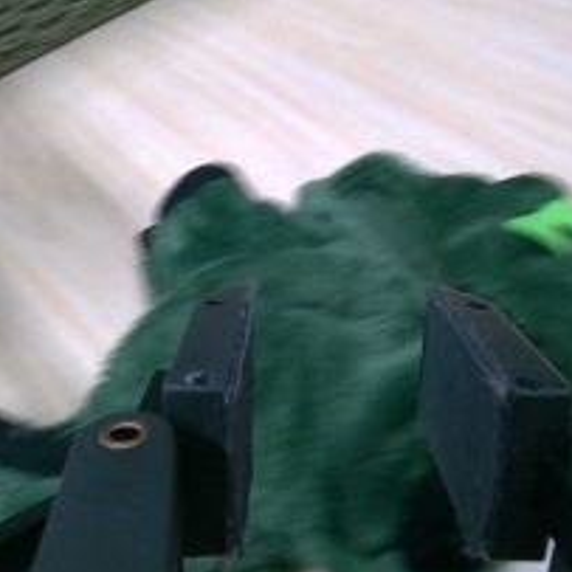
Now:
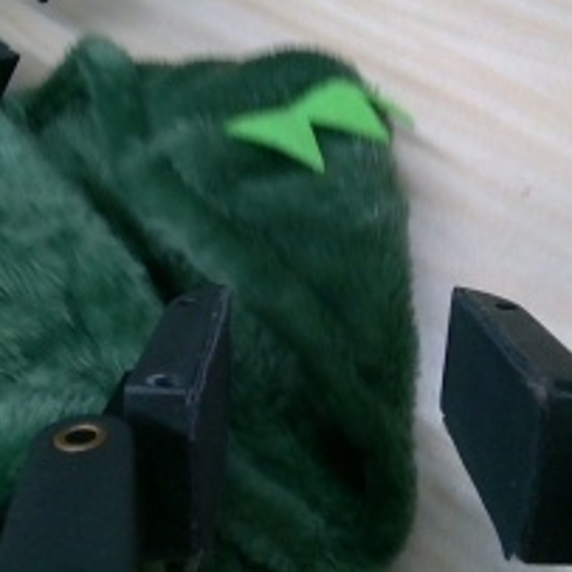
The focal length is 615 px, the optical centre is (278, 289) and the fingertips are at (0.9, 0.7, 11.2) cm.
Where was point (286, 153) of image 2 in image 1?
[540, 243]
